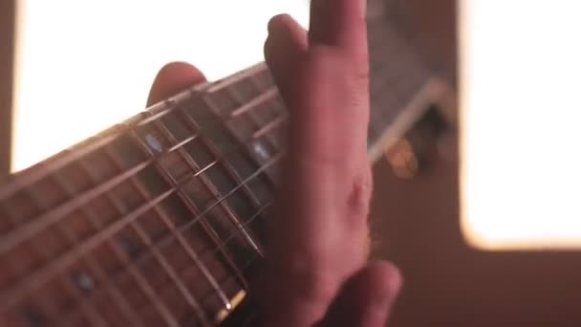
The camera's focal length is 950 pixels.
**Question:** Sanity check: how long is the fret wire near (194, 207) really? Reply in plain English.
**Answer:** Roughly 4.7 centimetres.

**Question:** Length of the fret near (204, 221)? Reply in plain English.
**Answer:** Roughly 5.0 centimetres at its longest.

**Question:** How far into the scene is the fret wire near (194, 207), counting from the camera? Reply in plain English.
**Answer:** I'd estimate 22.6 centimetres.

